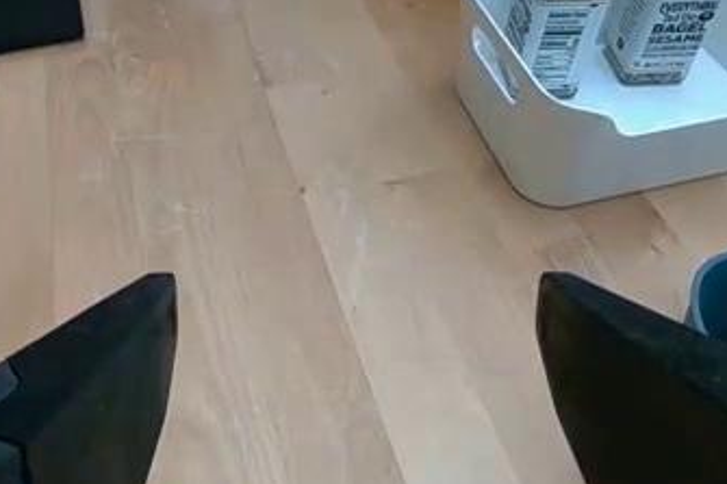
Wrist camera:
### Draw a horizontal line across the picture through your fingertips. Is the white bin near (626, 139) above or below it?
Above.

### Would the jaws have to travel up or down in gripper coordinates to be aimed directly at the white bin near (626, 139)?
Down.

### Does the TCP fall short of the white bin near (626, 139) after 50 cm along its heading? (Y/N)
N.

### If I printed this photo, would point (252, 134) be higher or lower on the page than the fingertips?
Higher.

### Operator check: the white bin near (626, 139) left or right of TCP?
right

